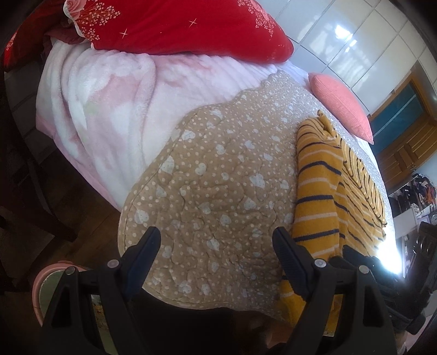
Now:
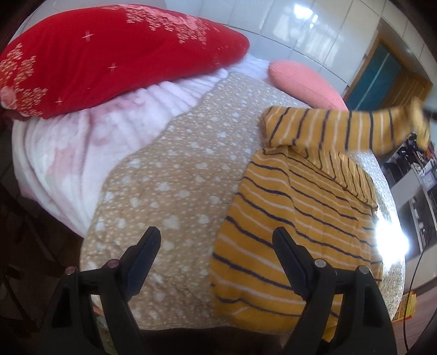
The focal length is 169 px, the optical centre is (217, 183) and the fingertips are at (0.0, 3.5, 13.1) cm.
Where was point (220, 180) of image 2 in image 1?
[291, 156]
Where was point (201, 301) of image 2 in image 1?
[246, 277]
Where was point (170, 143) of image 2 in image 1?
[246, 109]
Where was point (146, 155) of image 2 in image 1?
[226, 110]
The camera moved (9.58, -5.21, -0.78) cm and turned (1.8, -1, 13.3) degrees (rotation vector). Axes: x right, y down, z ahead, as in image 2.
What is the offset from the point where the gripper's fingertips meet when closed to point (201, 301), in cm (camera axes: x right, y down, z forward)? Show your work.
Same point in image 1: (246, 277)
Lens distortion: too large to triangulate
Estimated depth ≈ 20.4 cm
Right of the camera ≈ -2.3 cm
Down from the camera ≈ 17.3 cm
Offset = (right, down, depth) − fingertips = (-2.3, 17.3, 20.4) − (0.0, 3.5, 13.1) = (-2.3, 13.8, 7.3) cm
Would the fingertips close on that exact spot? no
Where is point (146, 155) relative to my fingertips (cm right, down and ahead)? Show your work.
Same point in image 1: (226, 110)
Lens distortion: too large to triangulate
Estimated depth ≈ 22.3 cm
Right of the camera ≈ -10.1 cm
Down from the camera ≈ -4.0 cm
Offset = (right, down, depth) − fingertips = (-10.1, -4.0, 22.3) − (0.0, 3.5, 13.1) = (-10.1, -7.5, 9.2) cm
Would the fingertips close on that exact spot? no
